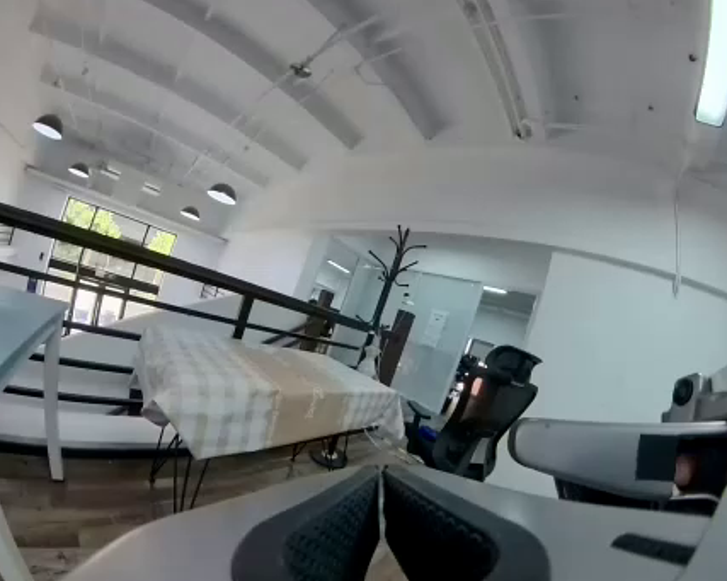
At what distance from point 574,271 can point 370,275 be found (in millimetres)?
4144

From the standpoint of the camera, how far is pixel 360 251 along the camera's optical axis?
5.271 meters

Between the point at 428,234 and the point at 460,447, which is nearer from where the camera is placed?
the point at 460,447

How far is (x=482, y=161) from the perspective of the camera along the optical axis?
2641 mm

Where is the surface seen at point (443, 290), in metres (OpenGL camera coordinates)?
(1.413, 0.026, -4.480)

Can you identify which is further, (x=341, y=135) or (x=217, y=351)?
(x=341, y=135)

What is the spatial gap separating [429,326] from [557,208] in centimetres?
289.2

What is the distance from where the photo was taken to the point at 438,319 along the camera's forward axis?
14.364 feet

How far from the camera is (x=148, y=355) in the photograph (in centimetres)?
67.1

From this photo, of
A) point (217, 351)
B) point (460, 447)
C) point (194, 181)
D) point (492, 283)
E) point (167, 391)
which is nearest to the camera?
point (167, 391)

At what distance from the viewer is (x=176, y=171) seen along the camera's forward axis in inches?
211.71

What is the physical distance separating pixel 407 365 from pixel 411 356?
16.9 cm

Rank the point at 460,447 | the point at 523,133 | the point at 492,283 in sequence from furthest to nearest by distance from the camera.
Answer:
the point at 492,283 → the point at 523,133 → the point at 460,447

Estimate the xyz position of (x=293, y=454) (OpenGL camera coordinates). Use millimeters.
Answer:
(-488, -1072, -1475)

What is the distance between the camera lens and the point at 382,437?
2256 millimetres

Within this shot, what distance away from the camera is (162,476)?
86.2 cm

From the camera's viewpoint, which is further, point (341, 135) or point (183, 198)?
point (183, 198)

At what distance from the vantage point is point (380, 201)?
134.92 inches

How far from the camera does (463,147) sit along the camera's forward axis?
2.880 meters

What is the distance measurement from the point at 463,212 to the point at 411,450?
2289 mm

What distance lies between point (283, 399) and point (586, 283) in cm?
221.1

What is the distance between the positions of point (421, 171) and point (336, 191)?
5.021ft

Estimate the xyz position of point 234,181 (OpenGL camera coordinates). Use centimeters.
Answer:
(-304.5, 266.9, -582.5)
